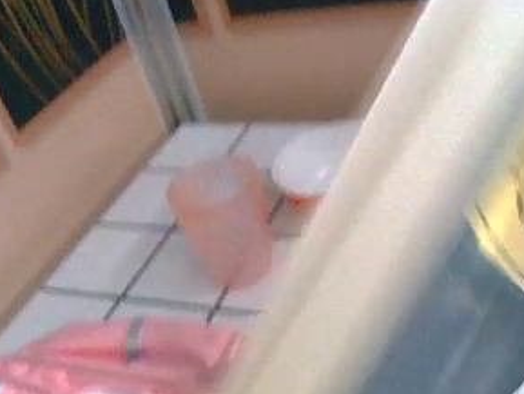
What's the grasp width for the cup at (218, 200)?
6.9 cm.
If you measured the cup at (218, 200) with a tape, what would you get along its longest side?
11.0 cm.
